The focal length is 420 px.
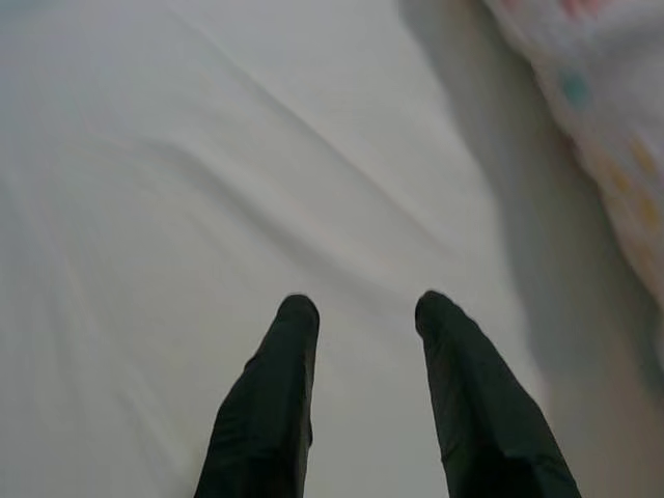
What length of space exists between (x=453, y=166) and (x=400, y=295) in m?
0.101

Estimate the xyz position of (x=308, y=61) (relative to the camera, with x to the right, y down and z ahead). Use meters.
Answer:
(-0.022, -0.153, 0.344)

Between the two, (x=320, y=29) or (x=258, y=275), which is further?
(x=320, y=29)

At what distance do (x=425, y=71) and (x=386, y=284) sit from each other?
18.9 centimetres

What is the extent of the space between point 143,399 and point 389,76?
280 mm

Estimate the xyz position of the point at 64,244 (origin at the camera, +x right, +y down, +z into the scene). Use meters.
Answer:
(-0.169, -0.002, 0.260)

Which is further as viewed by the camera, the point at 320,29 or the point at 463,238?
the point at 320,29

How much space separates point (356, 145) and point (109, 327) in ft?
0.627

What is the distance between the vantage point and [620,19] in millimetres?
223

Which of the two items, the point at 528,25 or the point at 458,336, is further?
the point at 528,25

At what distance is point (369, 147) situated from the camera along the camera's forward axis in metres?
0.291

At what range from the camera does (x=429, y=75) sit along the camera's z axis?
0.326m

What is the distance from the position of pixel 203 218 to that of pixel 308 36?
7.87 inches

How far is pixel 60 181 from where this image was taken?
0.287 meters

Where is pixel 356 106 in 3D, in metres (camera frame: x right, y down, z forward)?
(0.015, -0.106, 0.313)

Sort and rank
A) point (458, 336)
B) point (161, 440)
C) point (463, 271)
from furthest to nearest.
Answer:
point (463, 271) > point (161, 440) > point (458, 336)

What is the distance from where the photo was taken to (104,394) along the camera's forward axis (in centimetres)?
21.1

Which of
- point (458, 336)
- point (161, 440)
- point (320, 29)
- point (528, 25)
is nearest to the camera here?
point (458, 336)

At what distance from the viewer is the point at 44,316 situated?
0.233 metres

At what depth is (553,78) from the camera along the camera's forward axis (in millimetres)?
274

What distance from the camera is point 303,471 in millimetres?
68

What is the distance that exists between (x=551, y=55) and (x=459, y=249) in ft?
0.483

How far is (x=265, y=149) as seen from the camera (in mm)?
295
